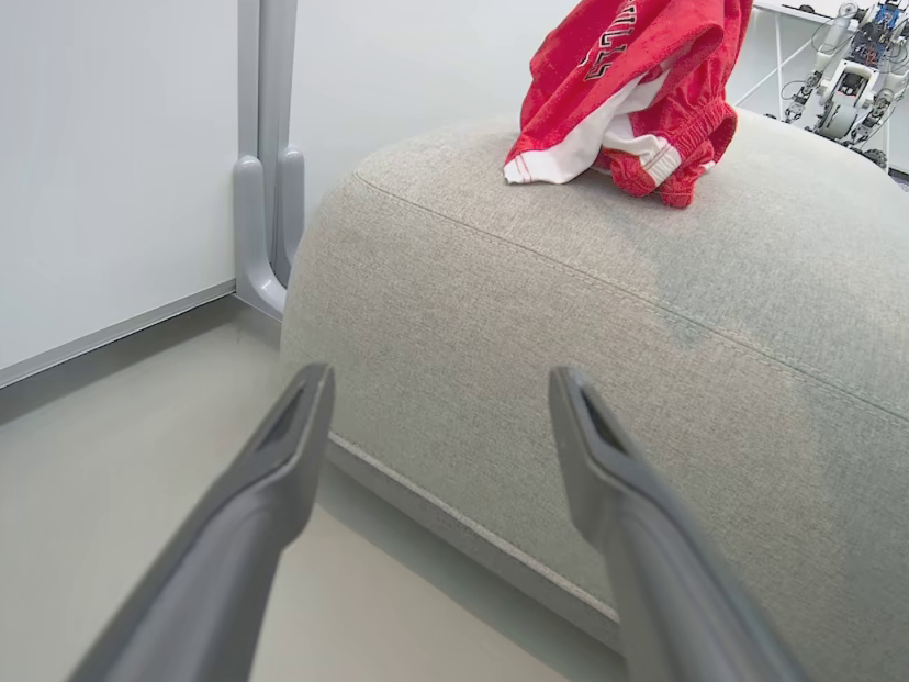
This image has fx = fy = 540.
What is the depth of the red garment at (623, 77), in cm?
38.0
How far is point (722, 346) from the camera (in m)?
0.30
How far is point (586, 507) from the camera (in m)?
0.09
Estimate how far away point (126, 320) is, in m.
0.59
